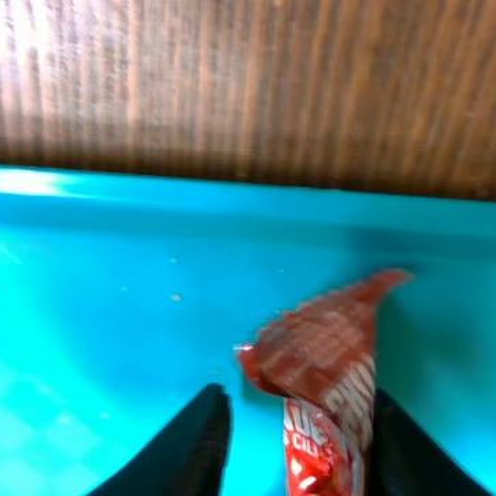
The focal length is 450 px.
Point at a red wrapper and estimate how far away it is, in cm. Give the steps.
Position in the image: (309, 363)
Edge pixels: (240, 361), (373, 388)
Size in the image = √((373 − 240)² + (388 − 361)²) = 136 px
Physical size ≈ 2.4 cm
Depth = focal length × physical size / size in the image = 450 × 2.4 / 136 = 7.9 cm
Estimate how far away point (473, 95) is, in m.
0.078
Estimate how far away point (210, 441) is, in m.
0.076
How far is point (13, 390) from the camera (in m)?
0.108
